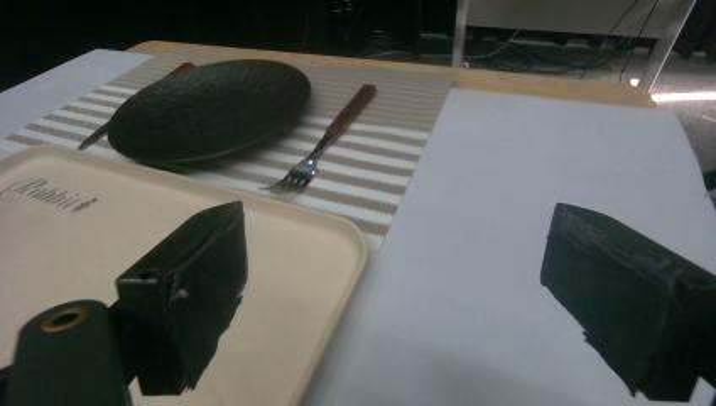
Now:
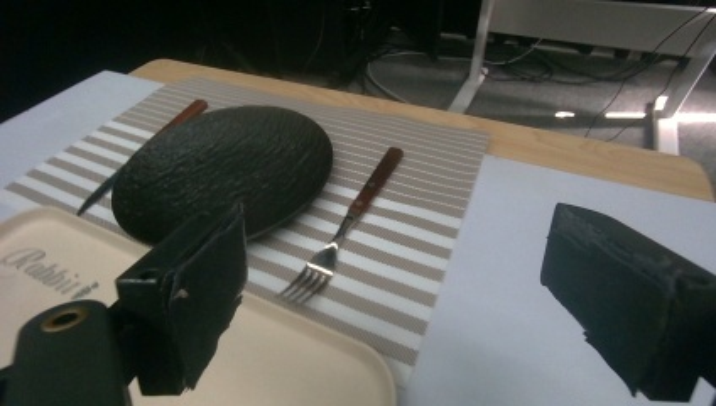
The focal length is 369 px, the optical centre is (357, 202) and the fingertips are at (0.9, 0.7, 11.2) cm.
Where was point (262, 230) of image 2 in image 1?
[246, 143]
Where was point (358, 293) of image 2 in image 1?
[335, 190]
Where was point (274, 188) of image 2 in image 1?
[257, 119]
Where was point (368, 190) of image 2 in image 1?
[344, 116]
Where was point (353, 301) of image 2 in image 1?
[330, 196]
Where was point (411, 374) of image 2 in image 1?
[381, 243]
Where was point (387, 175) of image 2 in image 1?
[361, 106]
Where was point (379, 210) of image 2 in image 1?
[354, 131]
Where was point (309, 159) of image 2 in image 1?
[290, 96]
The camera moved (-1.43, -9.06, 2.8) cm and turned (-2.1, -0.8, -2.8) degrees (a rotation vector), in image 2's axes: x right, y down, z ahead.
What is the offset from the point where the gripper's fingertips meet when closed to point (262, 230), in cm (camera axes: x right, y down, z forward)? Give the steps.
In image 1: (246, 143)
Lens distortion: small
Without the rotation = (246, 143) rotated by (2.1, 0.8, 2.8) degrees = (254, 124)
Disparity in y = 124 − 230 = -106 px
Pixels from centre = 124 − 202 = -78 px
Depth = (focal length × move down − pixels from centre × move ahead) ÷ disparity = (369 × (-9.06) − (-78) × 2.8) ÷ (-106) = (-3343.14 − (-218.4)) ÷ (-106) = -3124.74 ÷ (-106) = 29.5 cm
Right of the camera = (x − centre x) × depth ÷ focal length = (262 − 357) × 29.5 ÷ 369 = -7.6 cm
Down from the camera = (y − centre y) × depth ÷ focal length = (230 − 202) × 29.5 ÷ 369 = 2.2 cm
From the fingertips = (right, down, depth) − fingertips = (-7.6, 2.2, 29.5) − (0.9, 0.7, 11.2) = (-8.5, 1.5, 18.3) cm
Is that point where the fingertips would close? no
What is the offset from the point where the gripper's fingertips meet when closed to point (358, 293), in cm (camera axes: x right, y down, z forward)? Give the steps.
In image 1: (335, 190)
Lens distortion: small
Without the rotation = (335, 190) rotated by (2.1, 0.8, 2.8) degrees = (341, 176)
Disparity in y = 176 − 293 = -117 px
Pixels from centre = 176 − 202 = -26 px
Depth = (focal length × move down − pixels from centre × move ahead) ÷ disparity = (369 × (-9.06) − (-26) × 2.8) ÷ (-117) = (-3343.14 − (-72.8)) ÷ (-117) = -3270.34 ÷ (-117) = 28.0 cm
Right of the camera = (x − centre x) × depth ÷ focal length = (358 − 357) × 28.0 ÷ 369 = 0.1 cm
Down from the camera = (y − centre y) × depth ÷ focal length = (293 − 202) × 28.0 ÷ 369 = 6.9 cm
From the fingertips = (right, down, depth) − fingertips = (0.1, 6.9, 28.0) − (0.9, 0.7, 11.2) = (-0.8, 6.2, 16.8) cm
Is that point where the fingertips would close? no
